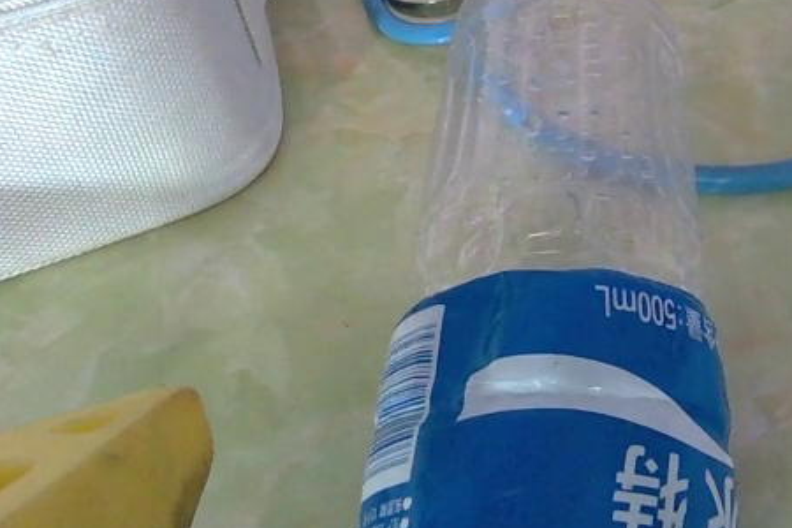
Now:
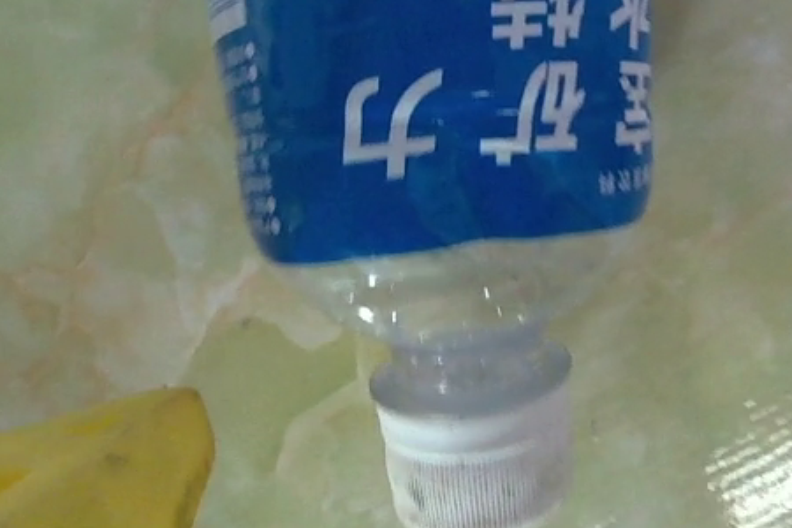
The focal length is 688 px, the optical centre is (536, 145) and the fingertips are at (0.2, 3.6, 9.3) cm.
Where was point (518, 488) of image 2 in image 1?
out of view
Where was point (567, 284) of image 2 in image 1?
out of view
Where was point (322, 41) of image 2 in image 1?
[474, 503]
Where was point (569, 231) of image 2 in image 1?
out of view
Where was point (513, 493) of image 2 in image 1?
out of view
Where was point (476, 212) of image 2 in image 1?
out of view
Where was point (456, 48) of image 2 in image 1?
[583, 524]
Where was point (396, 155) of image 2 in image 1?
out of view
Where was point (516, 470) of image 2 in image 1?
out of view
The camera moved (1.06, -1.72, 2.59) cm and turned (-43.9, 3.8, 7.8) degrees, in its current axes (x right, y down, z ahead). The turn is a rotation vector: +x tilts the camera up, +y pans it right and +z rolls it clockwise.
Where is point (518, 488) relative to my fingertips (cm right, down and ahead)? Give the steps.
Same point in image 1: out of view, so can't triangulate
Depth by eye ≈ 9.8 cm
Right of the camera = (x − centre x) × depth / focal length = (518 − 536) × 9.8 / 688 = -0.3 cm
Down from the camera = (y − centre y) × depth / focal length = (488 − 145) × 9.8 / 688 = 4.9 cm
From the fingertips = (right, down, depth) − fingertips = (-0.3, 4.9, 9.8) − (0.2, 3.6, 9.3) = (-0.5, 1.3, 0.5) cm
Would closing now pinch that exact spot? maybe
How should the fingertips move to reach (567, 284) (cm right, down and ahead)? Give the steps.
Same point in image 1: out of view, so can't triangulate
Depth by eye ≈ 9.1 cm
Right of the camera = (x − centre x) × depth / focal length = (567 − 536) × 9.1 / 688 = 0.4 cm
Down from the camera = (y − centre y) × depth / focal length = (284 − 145) × 9.1 / 688 = 1.8 cm
From the fingertips = (right, down, depth) − fingertips = (0.4, 1.8, 9.1) − (0.2, 3.6, 9.3) = (0.2, -1.8, -0.2) cm
Would closing now pinch that exact spot? maybe
